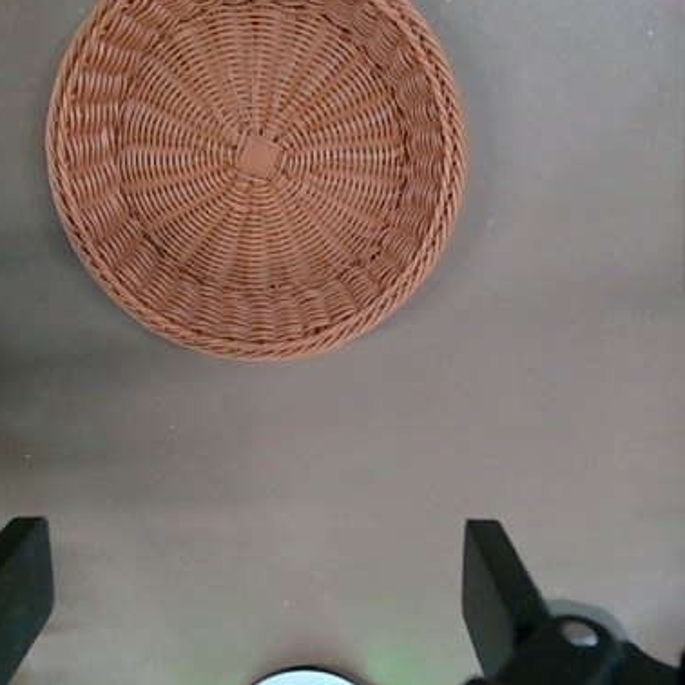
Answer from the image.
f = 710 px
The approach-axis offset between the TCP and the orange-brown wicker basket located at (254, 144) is 15.2 in.
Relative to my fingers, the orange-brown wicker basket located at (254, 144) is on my left.
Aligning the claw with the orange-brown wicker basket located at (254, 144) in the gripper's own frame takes 1.2 in to the left and 4.3 in up.
